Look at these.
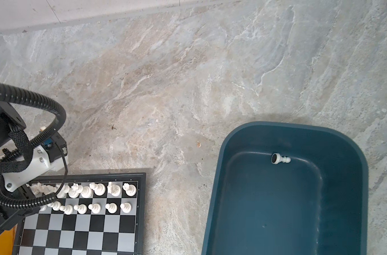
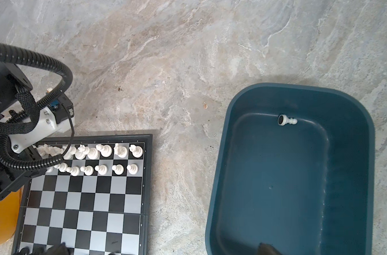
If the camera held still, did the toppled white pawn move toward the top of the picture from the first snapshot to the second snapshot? Yes
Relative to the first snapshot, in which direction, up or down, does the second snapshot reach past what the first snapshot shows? Down
